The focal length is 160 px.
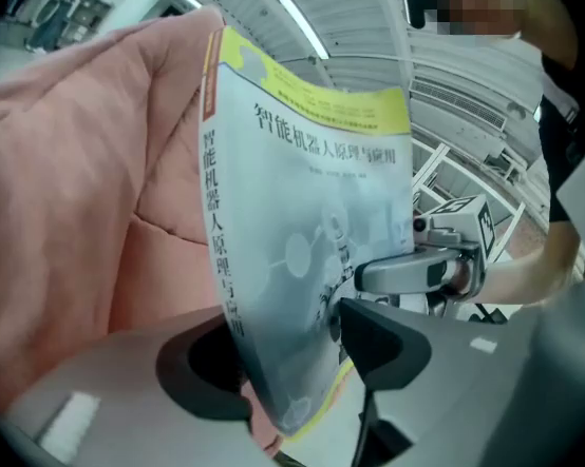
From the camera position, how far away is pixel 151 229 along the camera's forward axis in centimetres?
22.0

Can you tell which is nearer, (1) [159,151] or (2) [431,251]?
(2) [431,251]

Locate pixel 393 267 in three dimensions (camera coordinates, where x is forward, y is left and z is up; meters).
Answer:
(0.103, -0.072, -0.025)

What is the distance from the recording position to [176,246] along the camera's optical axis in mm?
264

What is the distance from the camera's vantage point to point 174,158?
24.9 centimetres

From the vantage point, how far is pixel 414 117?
1.694 m

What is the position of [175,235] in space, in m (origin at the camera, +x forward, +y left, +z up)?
(0.275, 0.229, -0.007)

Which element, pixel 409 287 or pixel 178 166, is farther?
pixel 178 166

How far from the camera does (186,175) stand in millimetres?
277

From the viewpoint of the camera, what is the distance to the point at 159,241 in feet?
0.736

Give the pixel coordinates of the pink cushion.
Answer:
(83,163)

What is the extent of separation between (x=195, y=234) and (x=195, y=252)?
0.040m

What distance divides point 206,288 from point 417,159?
2.347 m

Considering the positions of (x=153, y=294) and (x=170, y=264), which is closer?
(x=153, y=294)

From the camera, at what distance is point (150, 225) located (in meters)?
0.223

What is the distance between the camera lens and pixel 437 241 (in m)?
0.132

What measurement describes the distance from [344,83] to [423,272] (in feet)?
13.876

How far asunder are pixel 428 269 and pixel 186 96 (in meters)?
0.442
